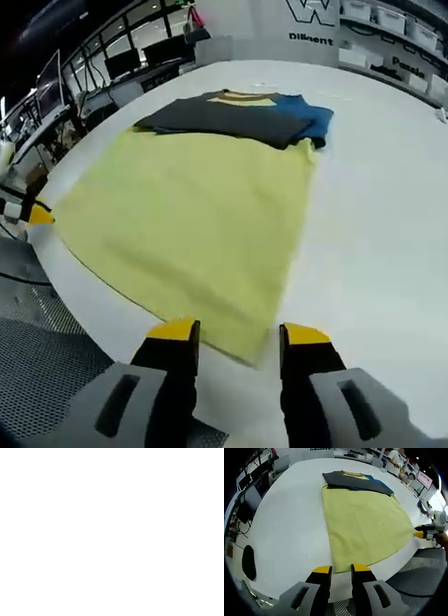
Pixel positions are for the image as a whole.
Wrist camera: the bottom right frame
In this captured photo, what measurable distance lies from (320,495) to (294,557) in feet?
0.590

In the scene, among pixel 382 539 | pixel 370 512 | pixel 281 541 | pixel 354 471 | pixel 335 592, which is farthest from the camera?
pixel 354 471

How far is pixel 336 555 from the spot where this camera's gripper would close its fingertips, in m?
0.012

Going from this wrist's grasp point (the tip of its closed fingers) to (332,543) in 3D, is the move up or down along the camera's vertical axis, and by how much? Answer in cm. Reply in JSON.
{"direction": "up", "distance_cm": 2.8}

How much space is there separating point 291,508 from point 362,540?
20.1 cm

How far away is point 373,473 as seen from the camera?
1.417 ft

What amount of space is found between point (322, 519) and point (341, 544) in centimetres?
7.2

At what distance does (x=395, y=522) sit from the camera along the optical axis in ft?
0.627

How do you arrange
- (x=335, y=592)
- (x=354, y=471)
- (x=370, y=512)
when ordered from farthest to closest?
(x=354, y=471) → (x=370, y=512) → (x=335, y=592)

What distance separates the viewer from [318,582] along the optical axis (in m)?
0.063

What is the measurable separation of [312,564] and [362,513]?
166 mm

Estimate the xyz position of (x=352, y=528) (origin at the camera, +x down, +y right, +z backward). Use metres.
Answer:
(-0.008, 0.033, -0.160)

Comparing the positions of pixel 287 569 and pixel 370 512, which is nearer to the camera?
pixel 287 569

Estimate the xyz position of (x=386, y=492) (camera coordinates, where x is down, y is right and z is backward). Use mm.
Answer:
(-189, 233, -264)

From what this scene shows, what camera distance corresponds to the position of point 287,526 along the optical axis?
14.8cm

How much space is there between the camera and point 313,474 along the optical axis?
276mm

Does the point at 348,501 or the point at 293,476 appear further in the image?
the point at 293,476

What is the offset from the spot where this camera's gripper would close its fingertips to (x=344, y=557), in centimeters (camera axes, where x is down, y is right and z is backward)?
(-0.3, 1.5, -0.9)

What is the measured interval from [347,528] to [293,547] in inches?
4.76

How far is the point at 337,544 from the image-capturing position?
5.58 inches

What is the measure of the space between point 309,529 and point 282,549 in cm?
7.6

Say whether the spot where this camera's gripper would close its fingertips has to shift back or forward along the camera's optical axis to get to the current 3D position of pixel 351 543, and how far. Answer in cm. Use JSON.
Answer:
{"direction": "forward", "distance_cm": 2.1}

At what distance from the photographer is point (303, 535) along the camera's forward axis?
0.144m

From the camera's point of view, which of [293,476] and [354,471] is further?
[354,471]

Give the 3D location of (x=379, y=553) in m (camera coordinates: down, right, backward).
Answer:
(0.048, 0.093, -0.142)

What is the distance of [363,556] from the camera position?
0.449 feet

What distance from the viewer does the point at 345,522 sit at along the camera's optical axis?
165 millimetres
